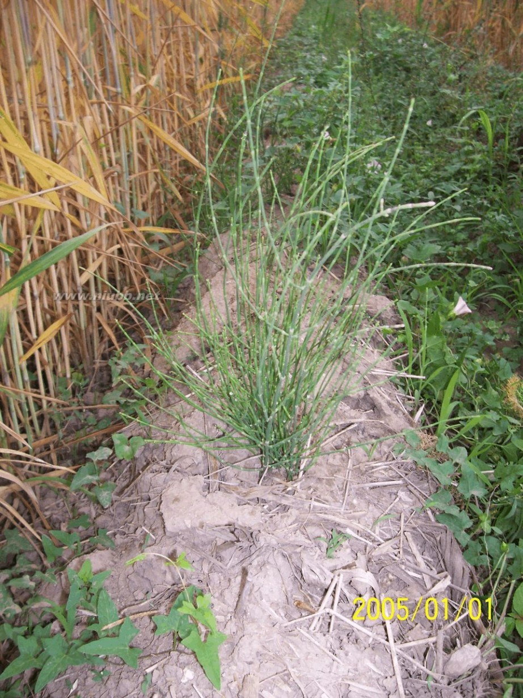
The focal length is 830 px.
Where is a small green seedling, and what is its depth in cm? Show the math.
Pixel: (190, 621)
Edge pixels: (158, 552), (218, 689)
Apparent size = √((218 - 158)² + (689 - 552)²) = 150 px
Actual size ≈ 12.2 cm
Distance = focal length × actual size / apparent size = 830 × 12.2 / 150 = 67.5 cm
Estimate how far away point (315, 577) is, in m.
0.722
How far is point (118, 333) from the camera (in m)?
1.015
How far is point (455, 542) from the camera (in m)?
0.778
